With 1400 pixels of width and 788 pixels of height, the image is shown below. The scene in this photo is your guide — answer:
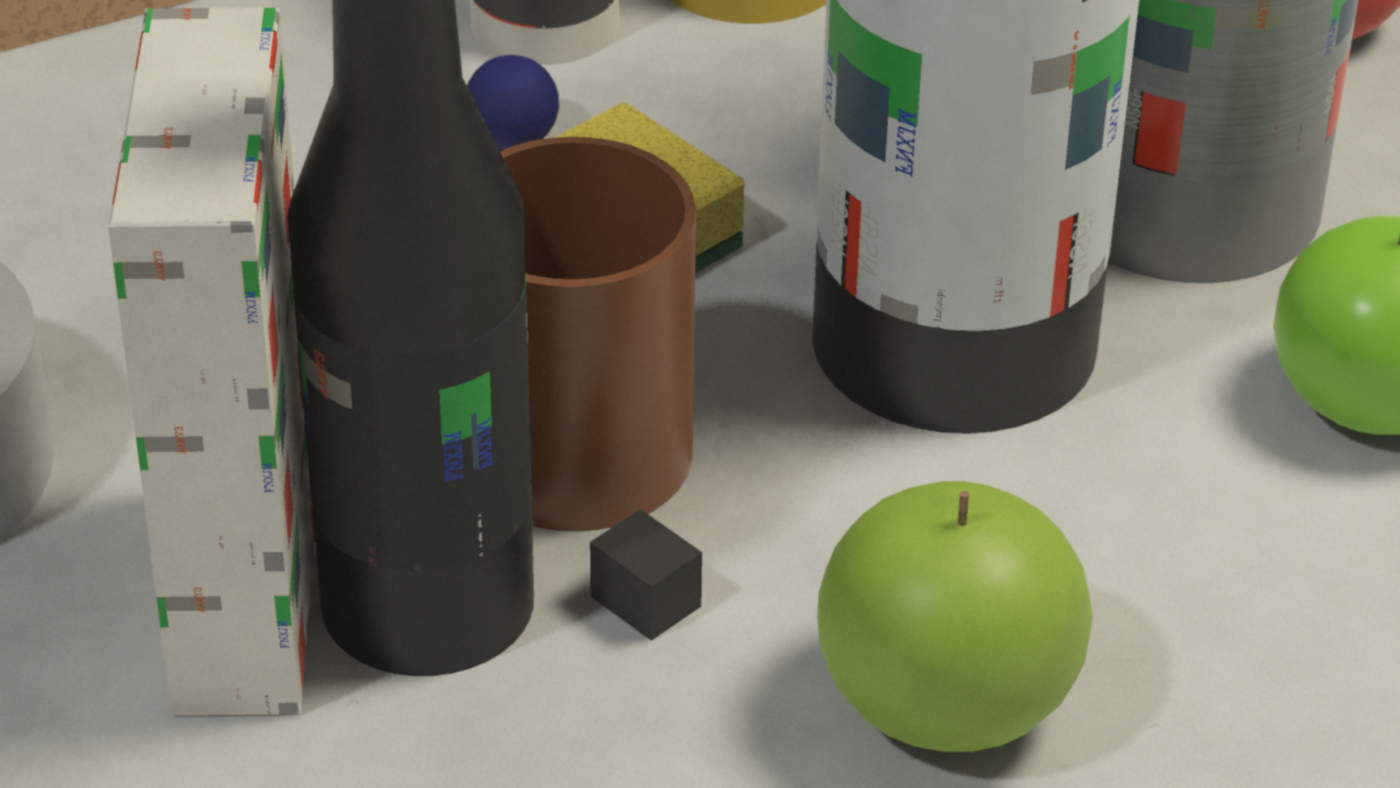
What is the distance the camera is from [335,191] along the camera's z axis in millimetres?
826

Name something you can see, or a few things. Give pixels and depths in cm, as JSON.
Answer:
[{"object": "mug", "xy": [606, 328], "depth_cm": 91.7}, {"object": "block", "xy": [646, 574], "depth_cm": 92.0}]

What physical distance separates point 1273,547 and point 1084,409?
0.078m

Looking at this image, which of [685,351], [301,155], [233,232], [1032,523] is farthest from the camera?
[301,155]

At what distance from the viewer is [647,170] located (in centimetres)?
95.2

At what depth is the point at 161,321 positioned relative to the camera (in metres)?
0.816

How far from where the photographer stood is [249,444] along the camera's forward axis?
0.843 metres

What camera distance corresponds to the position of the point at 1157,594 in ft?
3.107

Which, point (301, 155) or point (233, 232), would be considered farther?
point (301, 155)

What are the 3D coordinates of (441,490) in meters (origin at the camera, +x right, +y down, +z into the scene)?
(-0.068, 0.025, 0.875)

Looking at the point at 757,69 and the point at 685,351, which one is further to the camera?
the point at 757,69

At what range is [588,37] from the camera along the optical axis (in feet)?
3.740

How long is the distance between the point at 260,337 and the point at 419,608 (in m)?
0.113

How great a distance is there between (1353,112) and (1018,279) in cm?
21.6

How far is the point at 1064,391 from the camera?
1.004m

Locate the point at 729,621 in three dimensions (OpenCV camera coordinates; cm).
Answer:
(0.8, 6.4, 93.7)

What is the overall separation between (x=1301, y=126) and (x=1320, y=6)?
4.4cm

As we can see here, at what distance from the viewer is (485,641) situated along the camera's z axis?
3.012ft
